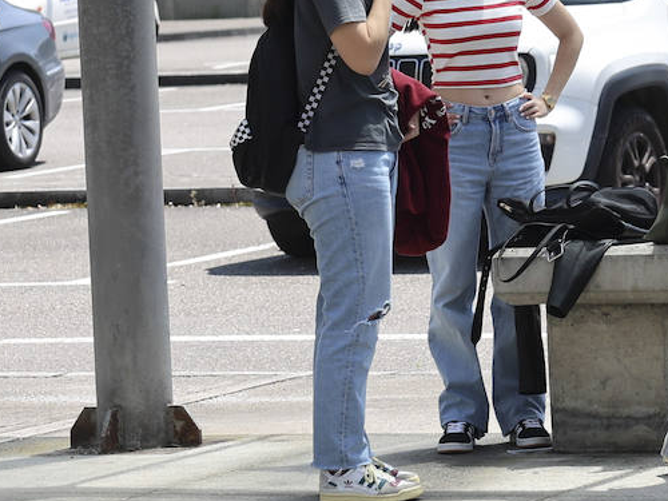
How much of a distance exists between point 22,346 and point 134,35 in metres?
3.72

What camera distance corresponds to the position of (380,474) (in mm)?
7700

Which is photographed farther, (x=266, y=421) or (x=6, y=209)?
(x=6, y=209)

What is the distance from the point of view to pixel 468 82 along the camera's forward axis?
861cm

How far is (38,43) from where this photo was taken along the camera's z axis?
21025 mm

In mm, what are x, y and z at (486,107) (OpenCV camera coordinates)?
(485, -454, 8608)

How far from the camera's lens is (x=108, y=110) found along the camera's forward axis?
8746mm

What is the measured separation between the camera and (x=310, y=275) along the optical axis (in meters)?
14.0

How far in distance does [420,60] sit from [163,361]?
14.4ft

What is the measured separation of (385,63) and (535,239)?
1.08 m

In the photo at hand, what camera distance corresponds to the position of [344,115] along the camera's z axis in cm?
751

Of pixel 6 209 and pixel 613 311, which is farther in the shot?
pixel 6 209

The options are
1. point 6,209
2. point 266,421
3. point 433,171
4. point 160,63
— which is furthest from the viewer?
point 160,63

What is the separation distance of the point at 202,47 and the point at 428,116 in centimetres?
2942

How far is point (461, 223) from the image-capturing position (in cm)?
857

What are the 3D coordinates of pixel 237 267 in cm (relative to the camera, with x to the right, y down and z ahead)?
(-51, 9, 1455)

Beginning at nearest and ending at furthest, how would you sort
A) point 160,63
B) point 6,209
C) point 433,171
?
point 433,171 → point 6,209 → point 160,63

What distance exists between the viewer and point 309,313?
1267cm

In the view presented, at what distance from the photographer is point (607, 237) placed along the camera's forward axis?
8.40 metres

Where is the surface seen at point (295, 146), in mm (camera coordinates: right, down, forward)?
(-105, -289, 7531)

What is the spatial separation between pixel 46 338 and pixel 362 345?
495cm

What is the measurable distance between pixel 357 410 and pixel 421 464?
74 cm

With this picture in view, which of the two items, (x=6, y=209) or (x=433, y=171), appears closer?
(x=433, y=171)
